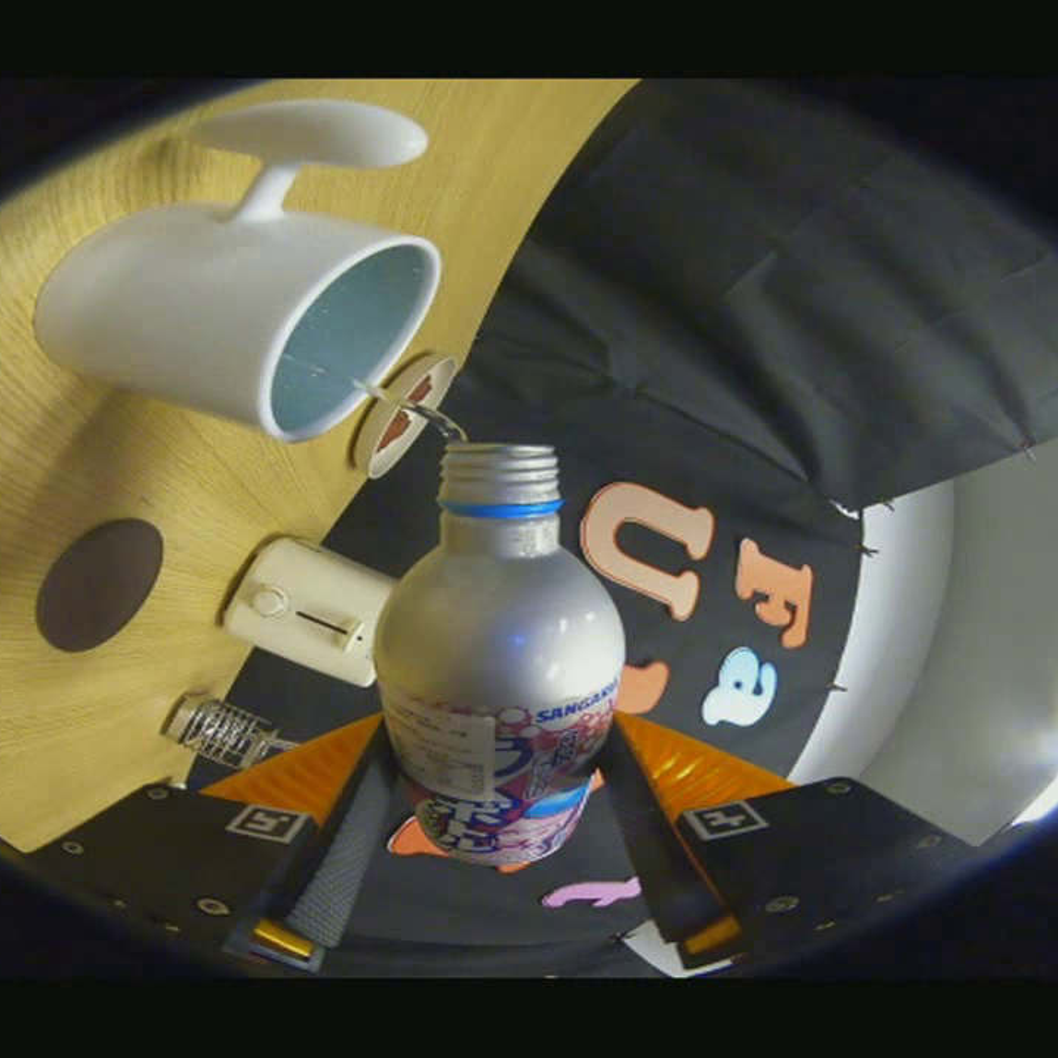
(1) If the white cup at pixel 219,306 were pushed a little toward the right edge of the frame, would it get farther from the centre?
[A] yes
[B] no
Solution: [B] no
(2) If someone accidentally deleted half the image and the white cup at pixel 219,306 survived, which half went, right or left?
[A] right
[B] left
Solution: [A] right
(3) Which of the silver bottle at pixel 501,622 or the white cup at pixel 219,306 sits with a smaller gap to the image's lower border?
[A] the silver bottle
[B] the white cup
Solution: [A] the silver bottle
